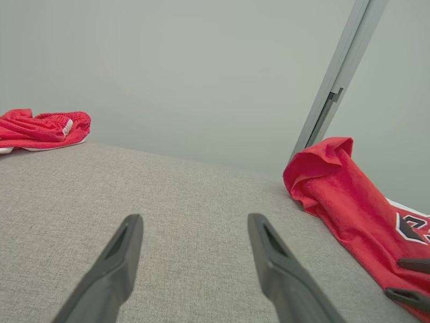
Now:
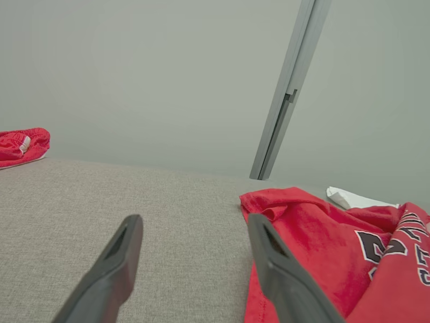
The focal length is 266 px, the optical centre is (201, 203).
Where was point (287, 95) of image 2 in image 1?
[331, 93]
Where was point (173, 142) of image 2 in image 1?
[207, 135]
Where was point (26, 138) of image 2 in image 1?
[69, 121]
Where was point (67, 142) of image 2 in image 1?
[103, 127]
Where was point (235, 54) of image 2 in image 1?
[281, 48]
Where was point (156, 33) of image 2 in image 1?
[202, 21]
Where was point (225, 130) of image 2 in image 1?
[262, 126]
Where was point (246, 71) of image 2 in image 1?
[290, 66]
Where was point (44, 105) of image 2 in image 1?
[84, 89]
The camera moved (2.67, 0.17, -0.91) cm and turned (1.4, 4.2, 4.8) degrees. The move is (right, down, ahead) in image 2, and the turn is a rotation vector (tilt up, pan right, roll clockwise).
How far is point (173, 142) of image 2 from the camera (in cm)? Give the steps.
Same point in image 1: (207, 135)
Lens distortion: small
Without the rotation = (207, 135) rotated by (-1.4, -4.2, -4.8) degrees = (182, 142)
Parallax in x = 182 - 173 = 9 px, too small to triangulate
Estimated depth ~ 71.7 cm
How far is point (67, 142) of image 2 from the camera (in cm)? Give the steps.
Same point in image 1: (103, 127)
Lens distortion: small
Without the rotation = (103, 127) rotated by (-1.4, -4.2, -4.8) degrees = (75, 141)
Parallax in x = 75 - 67 = 8 px, too small to triangulate
Estimated depth ~ 68.7 cm
